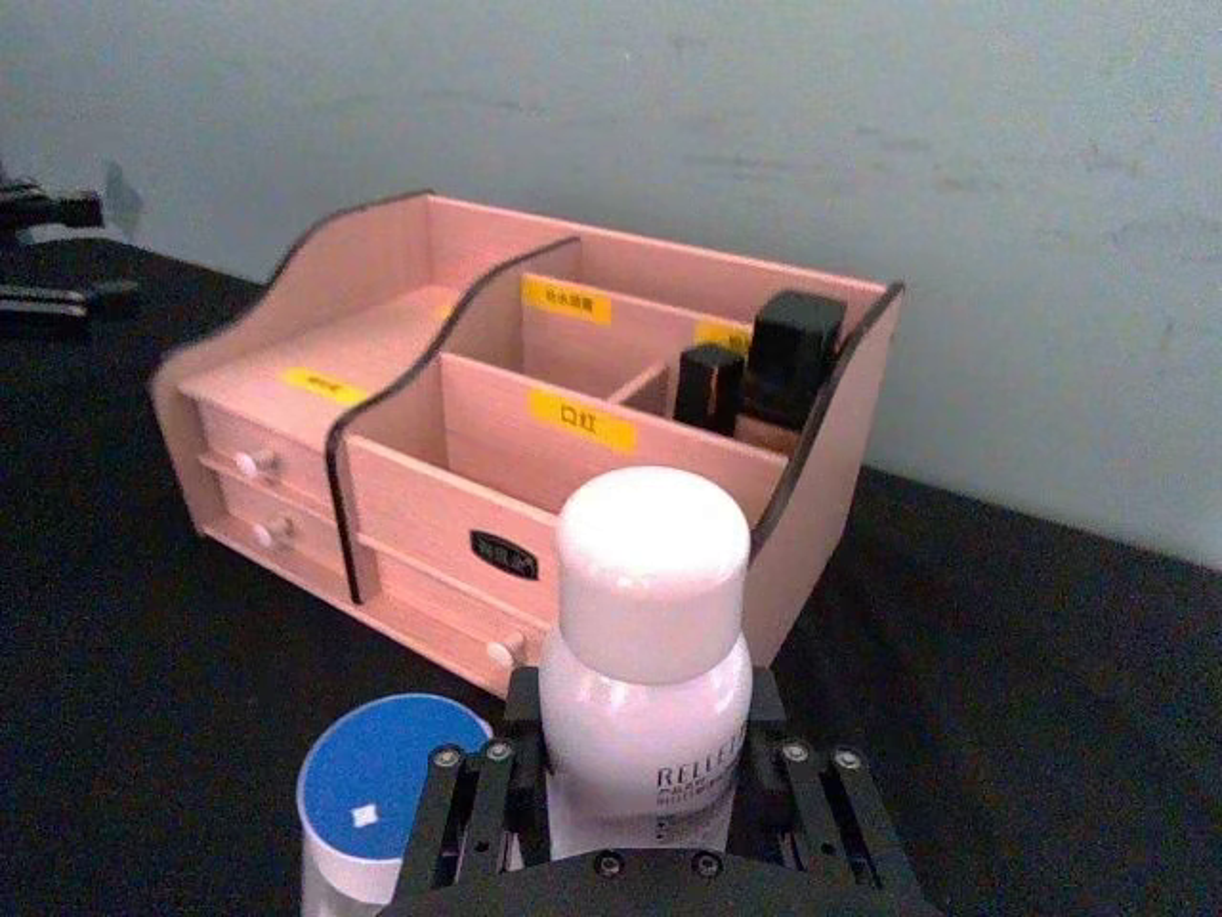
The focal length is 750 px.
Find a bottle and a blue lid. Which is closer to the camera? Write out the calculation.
Bottle: at (646, 660), depth ≈ 12.4 cm
Blue lid: at (363, 774), depth ≈ 20.8 cm
Compare the depths: 12.4 < 20.8
Closer: bottle
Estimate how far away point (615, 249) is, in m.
0.387
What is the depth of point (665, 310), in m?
0.327
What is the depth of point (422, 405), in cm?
32.7
